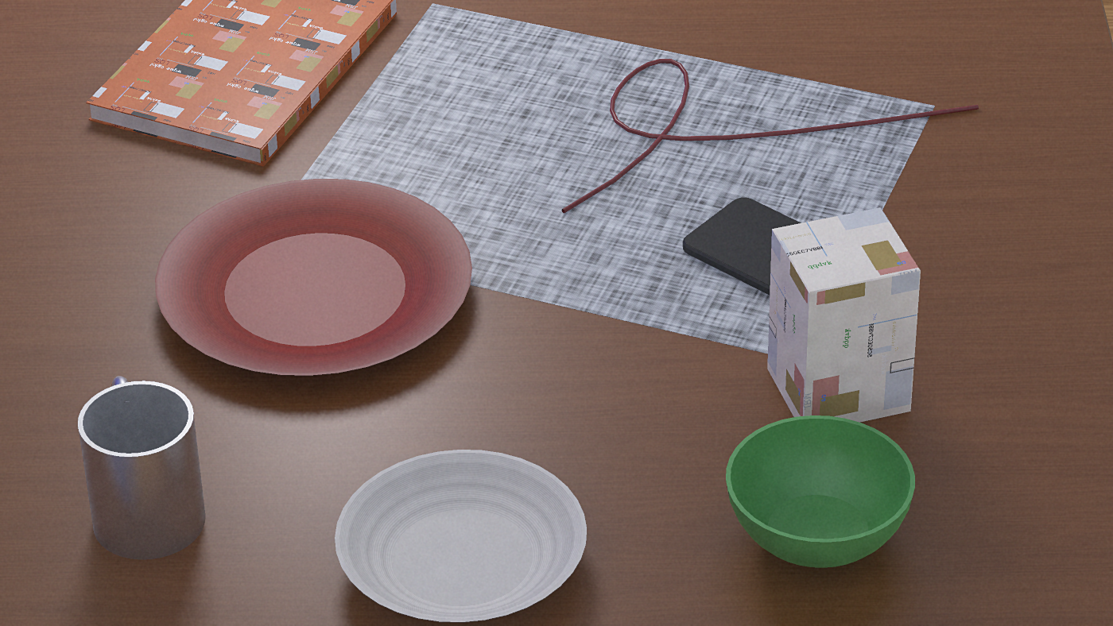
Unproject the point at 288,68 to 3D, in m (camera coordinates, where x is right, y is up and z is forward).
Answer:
(-0.203, 0.186, 2.422)

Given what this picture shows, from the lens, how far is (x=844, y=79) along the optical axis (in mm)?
2427

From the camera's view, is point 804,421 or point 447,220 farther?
point 447,220

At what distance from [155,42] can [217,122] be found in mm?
121

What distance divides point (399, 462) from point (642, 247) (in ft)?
0.992

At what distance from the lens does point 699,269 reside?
2.249 meters

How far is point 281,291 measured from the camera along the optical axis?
7.322 feet

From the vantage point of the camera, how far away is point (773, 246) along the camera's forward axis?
209.1 centimetres

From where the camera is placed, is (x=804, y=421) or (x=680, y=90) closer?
(x=804, y=421)

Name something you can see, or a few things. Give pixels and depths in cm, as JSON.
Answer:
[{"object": "box", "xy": [843, 317], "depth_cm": 205.6}, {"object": "plate", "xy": [313, 276], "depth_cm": 224.4}]

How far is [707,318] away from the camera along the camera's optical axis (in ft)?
7.238

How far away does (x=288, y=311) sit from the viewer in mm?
2214

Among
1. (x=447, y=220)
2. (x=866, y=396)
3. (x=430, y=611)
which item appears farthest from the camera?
(x=447, y=220)

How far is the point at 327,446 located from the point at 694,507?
249mm

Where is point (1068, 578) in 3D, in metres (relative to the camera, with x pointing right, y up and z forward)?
(0.321, -0.167, 2.001)

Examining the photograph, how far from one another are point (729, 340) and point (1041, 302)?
0.221m

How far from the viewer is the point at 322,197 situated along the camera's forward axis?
230.0 cm

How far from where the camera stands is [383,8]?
2.484 m
